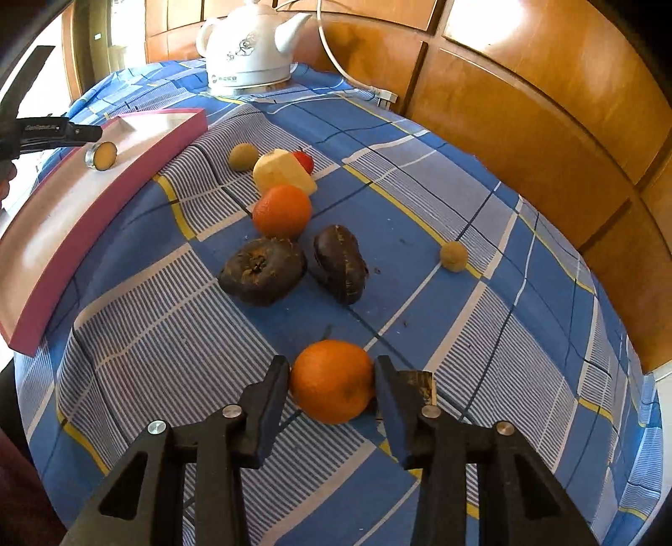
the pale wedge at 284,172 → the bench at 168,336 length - 131 mm
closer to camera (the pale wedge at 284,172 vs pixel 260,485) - pixel 260,485
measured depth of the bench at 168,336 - 129 mm
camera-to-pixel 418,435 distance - 68 mm
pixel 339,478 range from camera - 111 mm
